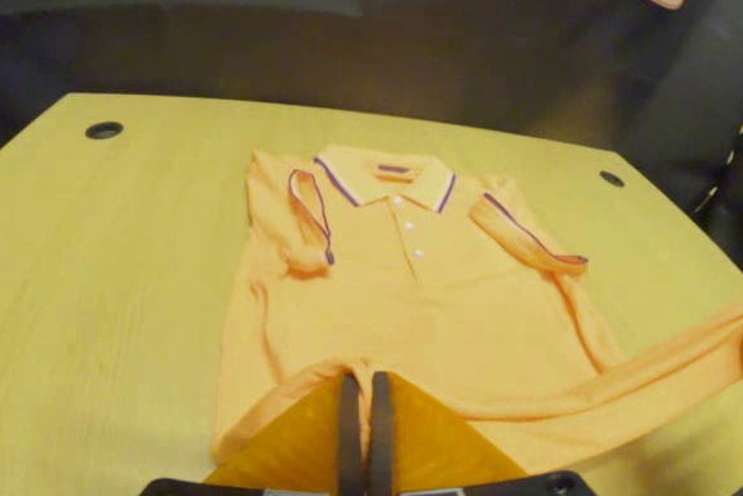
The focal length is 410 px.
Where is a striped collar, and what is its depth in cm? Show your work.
Location: (370, 173)
Endpoints: (327, 173), (452, 187)
Apparent span = √((452 − 327)² + (187 − 173)²) = 126 px
Actual span ≈ 16.4 cm
Depth = focal length × actual span ÷ apparent span = 410 × 16.4 ÷ 126 = 53.4 cm
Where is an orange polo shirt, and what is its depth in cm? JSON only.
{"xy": [410, 275], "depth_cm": 38.3}
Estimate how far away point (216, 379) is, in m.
0.251
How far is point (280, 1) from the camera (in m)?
0.565
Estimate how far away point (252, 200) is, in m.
0.425
